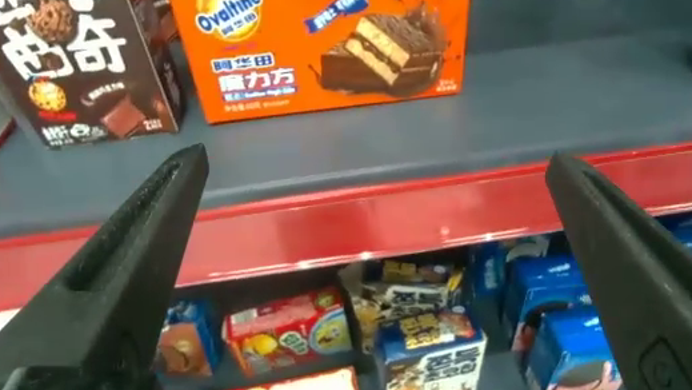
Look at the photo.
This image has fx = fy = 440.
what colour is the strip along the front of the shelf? it's red.
How much more distant from the viewpoint is point (619,72) than the red edge strip at (451,215)? Tell me briefly. I'd say 7.2 centimeters.
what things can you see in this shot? snack boxes, shelves, two gripper fingers
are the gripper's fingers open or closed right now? they're open, with a wide gap between them.
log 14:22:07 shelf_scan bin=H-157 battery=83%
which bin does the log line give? the log gives bin H-157.
how much deeper in the frame is point (239,330) than point (159,66)
Tell me briefly. Point (239,330) is farther by 28.5 centimeters.
